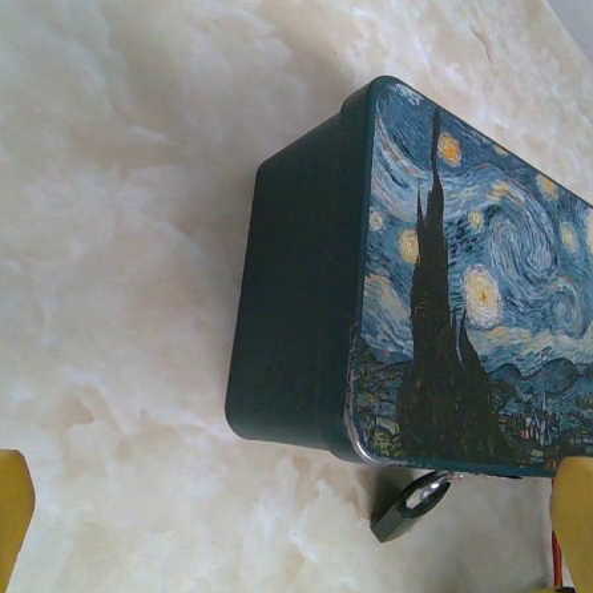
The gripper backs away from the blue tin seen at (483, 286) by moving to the left.
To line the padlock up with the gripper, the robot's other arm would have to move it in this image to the left.
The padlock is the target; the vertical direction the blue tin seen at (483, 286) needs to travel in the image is down.
